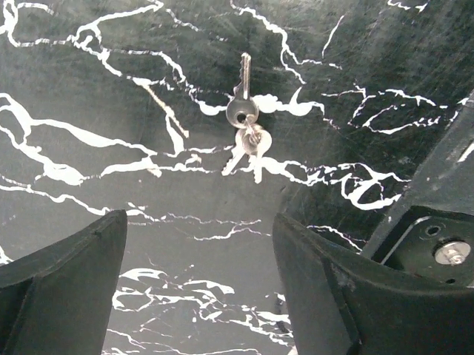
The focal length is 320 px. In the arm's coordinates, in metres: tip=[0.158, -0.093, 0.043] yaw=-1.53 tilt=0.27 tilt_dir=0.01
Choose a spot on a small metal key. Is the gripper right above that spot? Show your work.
Small metal key: at (242, 110)
Where the gripper would land: (198, 182)
Gap right in the picture ~ 0.021 m
Gap up in the picture ~ 0.041 m
Picture right, in the arm's axes = (cos(yaw), sin(yaw)) = (cos(-1.53), sin(-1.53)) = (0.041, -0.999)
Picture up, in the arm's axes = (-sin(yaw), cos(yaw)) = (0.999, 0.041)
Move = gap right * picture right + gap up * picture up = 0.021 * (0.041, -0.999) + 0.041 * (0.999, 0.041) = (0.042, -0.019) m
Target = tip + move = (0.158, -0.093) + (0.042, -0.019) = (0.200, -0.112) m
Length of the move = sqrt(0.042**2 + (-0.019)**2) = 0.046 m
Lined up (within 0.02 m)? 0.046 >= 0.02, so no
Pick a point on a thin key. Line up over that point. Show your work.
Thin key: at (238, 151)
Where the gripper would land: (198, 182)
Gap right in the picture ~ 0.020 m
Gap up in the picture ~ 0.019 m
Picture right, in the arm's axes = (cos(yaw), sin(yaw)) = (cos(-1.53), sin(-1.53)) = (0.041, -0.999)
Picture up, in the arm's axes = (-sin(yaw), cos(yaw)) = (0.999, 0.041)
Move = gap right * picture right + gap up * picture up = 0.020 * (0.041, -0.999) + 0.019 * (0.999, 0.041) = (0.020, -0.019) m
Target = tip + move = (0.158, -0.093) + (0.020, -0.019) = (0.178, -0.112) m
Length of the move = sqrt(0.020**2 + (-0.019)**2) = 0.028 m
Lined up before moving (within 0.02 m)? 0.028 >= 0.02, so no
